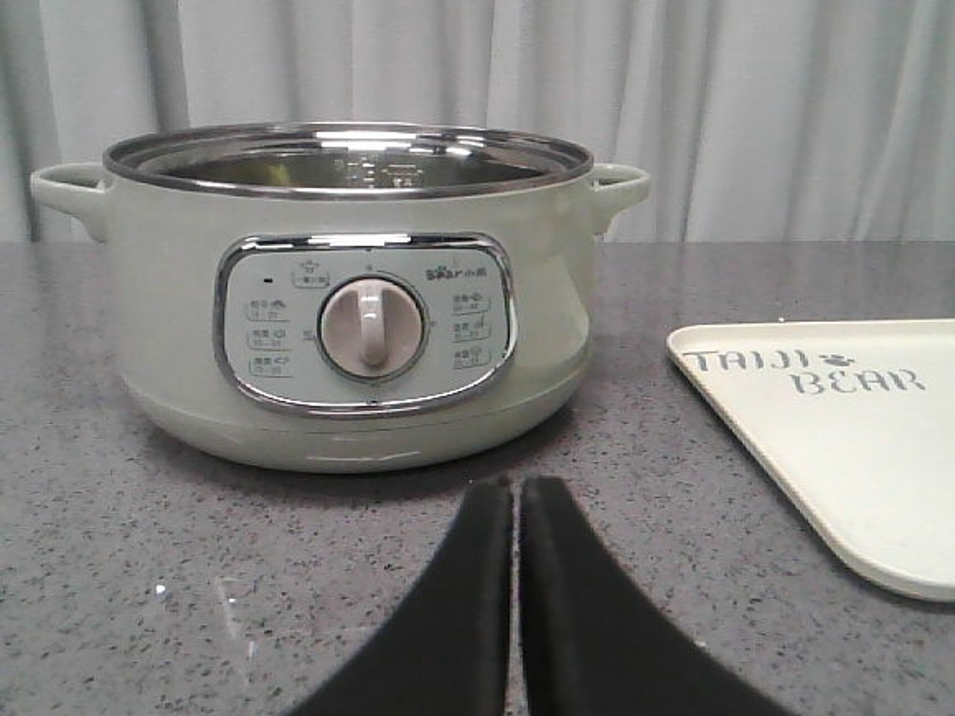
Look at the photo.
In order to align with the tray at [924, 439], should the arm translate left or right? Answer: Right.
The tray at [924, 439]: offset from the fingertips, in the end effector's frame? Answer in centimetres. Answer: 21.5 cm to the right, 13.2 cm down, 26.1 cm forward.
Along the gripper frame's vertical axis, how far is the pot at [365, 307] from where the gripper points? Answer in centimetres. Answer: 3.2 cm down.
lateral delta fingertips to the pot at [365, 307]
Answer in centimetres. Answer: 5.1 cm to the left.
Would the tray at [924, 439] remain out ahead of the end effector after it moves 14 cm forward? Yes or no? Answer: Yes.
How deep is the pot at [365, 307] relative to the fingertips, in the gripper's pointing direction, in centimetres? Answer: 18.7 cm.
